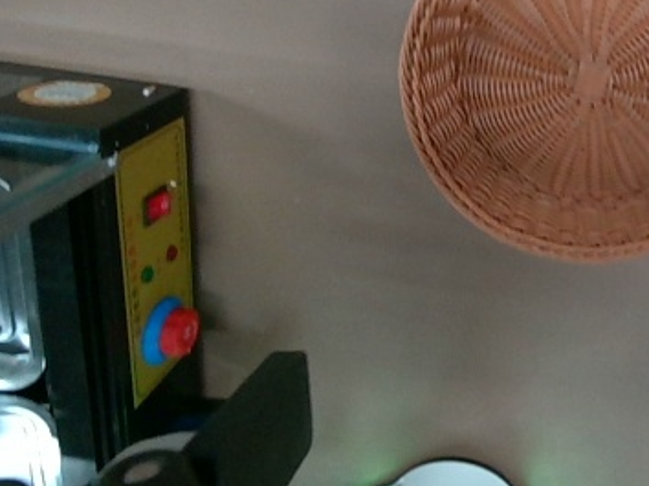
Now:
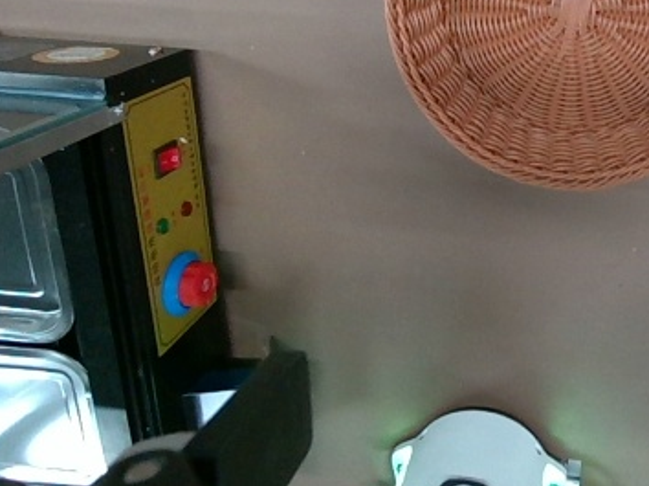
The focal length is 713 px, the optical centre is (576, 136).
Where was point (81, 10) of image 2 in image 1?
[69, 38]
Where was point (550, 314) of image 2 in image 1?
[538, 372]
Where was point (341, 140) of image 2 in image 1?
[338, 189]
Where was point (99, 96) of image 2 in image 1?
[93, 147]
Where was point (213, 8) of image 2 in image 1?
[213, 48]
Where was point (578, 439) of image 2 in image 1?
out of view
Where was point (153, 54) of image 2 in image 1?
[147, 95]
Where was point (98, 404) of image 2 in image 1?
[64, 454]
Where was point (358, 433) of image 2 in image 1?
[331, 477]
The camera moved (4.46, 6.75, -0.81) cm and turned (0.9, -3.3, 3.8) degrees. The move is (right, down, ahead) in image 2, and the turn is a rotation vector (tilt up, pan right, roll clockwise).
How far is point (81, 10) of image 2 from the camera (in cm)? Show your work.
Match in image 1: (69, 38)
Lens distortion: small
Without the rotation = (69, 38) rotated by (-0.9, 3.3, -3.8) degrees = (124, 84)
Shift in y = 84 - 10 = 74 px
Pixels from centre = 84 - 136 = -52 px
Depth = (focal length · move down - pixels from centre · move ahead) / shift = (713 · 6.75 - (-52) · (-0.81)) / 74 = (4812.75 - 42.12) / 74 = 4770.63 / 74 = 64.5 cm
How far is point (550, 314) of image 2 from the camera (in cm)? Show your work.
Match in image 1: (538, 372)
Lens distortion: small
Without the rotation = (538, 372) rotated by (-0.9, 3.3, -3.8) degrees = (595, 385)
Shift in y = 385 - 314 = 71 px
Pixels from centre = 385 - 136 = 249 px
Depth = (focal length · move down - pixels from centre · move ahead) / shift = (713 · 6.75 - 249 · (-0.81)) / 71 = (4812.75 - (-201.69)) / 71 = 5014.44 / 71 = 70.6 cm
